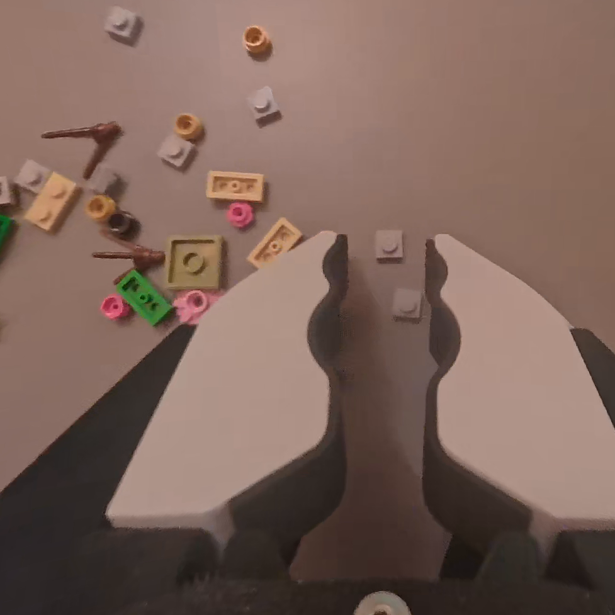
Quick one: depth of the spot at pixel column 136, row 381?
Somewhere near 8.7cm.

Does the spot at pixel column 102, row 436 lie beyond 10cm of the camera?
No

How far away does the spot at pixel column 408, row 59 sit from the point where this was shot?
That's 14.9cm.

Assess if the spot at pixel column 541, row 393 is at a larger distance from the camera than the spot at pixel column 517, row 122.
No

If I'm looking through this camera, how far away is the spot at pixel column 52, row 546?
Estimated at 6.6cm.

